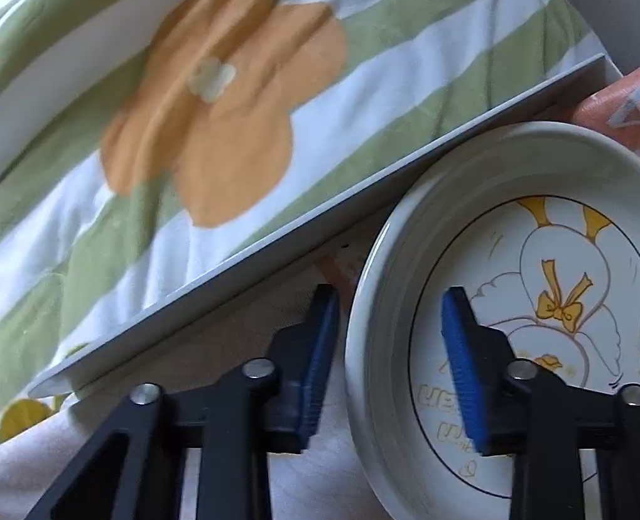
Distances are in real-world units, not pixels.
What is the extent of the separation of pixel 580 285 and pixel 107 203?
1.318ft

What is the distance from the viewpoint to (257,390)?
0.261 ft

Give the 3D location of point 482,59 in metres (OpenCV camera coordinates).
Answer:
(0.183, -0.232, 0.377)

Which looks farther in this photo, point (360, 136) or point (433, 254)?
point (360, 136)

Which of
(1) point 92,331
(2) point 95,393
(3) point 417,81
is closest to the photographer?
(2) point 95,393

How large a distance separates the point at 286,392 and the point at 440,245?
8.6cm

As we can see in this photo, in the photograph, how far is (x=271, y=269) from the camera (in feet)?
0.474

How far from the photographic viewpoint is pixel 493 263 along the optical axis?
141 millimetres

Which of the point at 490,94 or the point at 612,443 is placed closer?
the point at 612,443

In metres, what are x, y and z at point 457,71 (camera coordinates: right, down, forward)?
(0.150, -0.210, 0.376)

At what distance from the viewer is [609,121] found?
139 millimetres

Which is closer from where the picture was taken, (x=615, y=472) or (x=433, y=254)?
(x=615, y=472)

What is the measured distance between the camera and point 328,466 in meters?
0.143

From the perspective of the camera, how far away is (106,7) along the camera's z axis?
335 millimetres

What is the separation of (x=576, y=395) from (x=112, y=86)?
1.661 feet

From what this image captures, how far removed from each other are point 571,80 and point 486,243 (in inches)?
3.69

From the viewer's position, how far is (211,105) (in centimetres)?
37.6

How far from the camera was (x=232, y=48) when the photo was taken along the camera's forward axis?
39.4 centimetres

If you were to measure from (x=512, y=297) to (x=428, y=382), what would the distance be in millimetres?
47

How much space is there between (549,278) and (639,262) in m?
0.052

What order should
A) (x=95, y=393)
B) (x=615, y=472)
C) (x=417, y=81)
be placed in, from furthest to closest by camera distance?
(x=417, y=81)
(x=95, y=393)
(x=615, y=472)

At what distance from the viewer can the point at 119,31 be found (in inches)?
14.32

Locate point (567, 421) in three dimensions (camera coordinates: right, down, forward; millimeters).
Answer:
(45, 33, 59)
